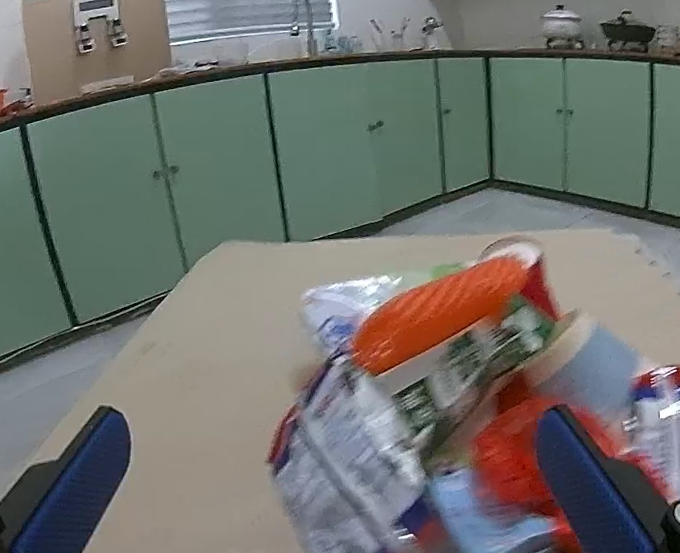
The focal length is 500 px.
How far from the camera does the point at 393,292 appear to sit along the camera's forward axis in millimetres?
381

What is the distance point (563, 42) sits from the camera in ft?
7.32

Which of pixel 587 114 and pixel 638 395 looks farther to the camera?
pixel 587 114

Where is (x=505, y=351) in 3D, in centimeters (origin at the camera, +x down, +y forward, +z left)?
(4.2, 26.5, -9.3)

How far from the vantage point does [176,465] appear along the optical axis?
11.76 inches

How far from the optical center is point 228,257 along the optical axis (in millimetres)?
636

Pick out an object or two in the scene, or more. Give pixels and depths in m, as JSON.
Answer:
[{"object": "white packet", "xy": [353, 484], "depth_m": 0.227}, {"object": "beige table", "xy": [187, 361], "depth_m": 0.416}, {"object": "orange ribbed wrapper", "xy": [428, 317], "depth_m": 0.256}]

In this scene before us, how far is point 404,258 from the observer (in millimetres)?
574

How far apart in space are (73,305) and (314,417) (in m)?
1.49

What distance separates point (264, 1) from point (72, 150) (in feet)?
4.31

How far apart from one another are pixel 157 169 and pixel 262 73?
52.0 cm

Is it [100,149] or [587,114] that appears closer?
[100,149]

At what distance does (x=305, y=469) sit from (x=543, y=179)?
2509 mm

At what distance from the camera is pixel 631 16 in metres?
1.90

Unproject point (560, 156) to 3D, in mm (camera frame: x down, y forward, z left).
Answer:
(-612, 2299, -1124)

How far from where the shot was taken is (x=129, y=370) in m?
0.41

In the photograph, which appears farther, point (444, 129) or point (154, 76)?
point (444, 129)

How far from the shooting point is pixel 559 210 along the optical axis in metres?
2.24
